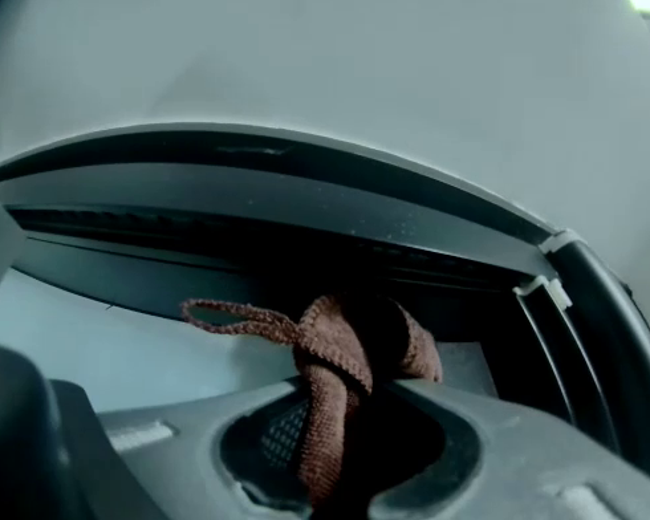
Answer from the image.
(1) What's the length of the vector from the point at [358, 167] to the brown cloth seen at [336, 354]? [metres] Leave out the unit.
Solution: 0.10
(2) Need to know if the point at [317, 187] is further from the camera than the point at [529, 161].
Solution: No
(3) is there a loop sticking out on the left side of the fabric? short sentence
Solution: Yes, a thin loop sticks out to the left.
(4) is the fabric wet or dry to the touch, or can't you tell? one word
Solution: Unknown
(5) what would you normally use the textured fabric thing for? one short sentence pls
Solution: It looks like a cloth or towel, normally used for wiping or drying things.
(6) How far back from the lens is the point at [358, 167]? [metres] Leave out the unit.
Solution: 0.11
